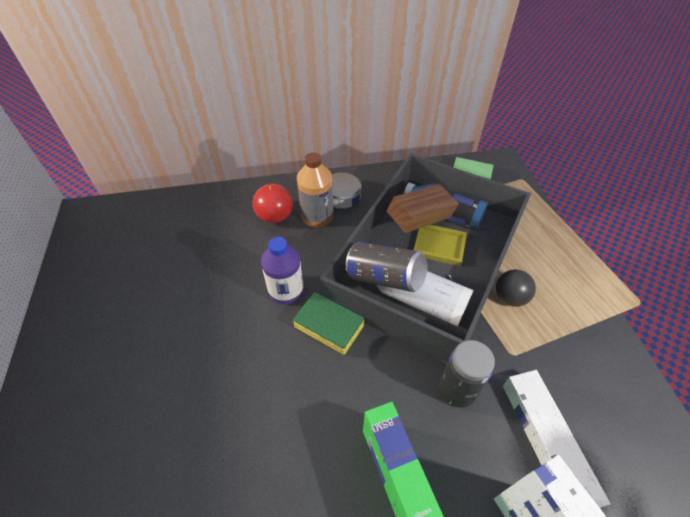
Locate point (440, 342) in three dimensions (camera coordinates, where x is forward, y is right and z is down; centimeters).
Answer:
(69.5, 15.1, 13.3)

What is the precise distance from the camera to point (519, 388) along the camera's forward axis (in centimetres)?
66.3

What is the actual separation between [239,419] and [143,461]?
14.3 cm

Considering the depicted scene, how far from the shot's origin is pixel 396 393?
69.7 centimetres

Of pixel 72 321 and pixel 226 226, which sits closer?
pixel 72 321

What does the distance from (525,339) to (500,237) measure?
0.23 m

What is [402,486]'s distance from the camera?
0.54m

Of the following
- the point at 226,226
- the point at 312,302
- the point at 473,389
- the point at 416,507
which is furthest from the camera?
the point at 226,226

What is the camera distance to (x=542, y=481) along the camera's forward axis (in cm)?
47.0

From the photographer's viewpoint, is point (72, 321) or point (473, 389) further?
point (72, 321)

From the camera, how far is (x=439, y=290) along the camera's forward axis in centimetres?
73.3

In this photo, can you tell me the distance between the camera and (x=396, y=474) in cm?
54.4

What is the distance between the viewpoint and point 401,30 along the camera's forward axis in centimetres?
100.1

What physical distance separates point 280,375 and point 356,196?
1.352 ft

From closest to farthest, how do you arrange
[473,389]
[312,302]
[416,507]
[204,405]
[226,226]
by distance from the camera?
[416,507], [473,389], [204,405], [312,302], [226,226]

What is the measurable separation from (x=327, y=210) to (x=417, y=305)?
10.89 inches

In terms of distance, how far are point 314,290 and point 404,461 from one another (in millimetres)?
355

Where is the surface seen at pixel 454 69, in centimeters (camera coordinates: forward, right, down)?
(109.9, 27.3, -47.4)

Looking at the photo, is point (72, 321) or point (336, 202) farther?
point (336, 202)

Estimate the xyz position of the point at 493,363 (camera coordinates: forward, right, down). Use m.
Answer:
(0.604, 0.205, 0.144)

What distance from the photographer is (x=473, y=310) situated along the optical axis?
0.79 m

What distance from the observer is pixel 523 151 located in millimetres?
2107

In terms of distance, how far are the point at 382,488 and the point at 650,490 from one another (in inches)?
14.69
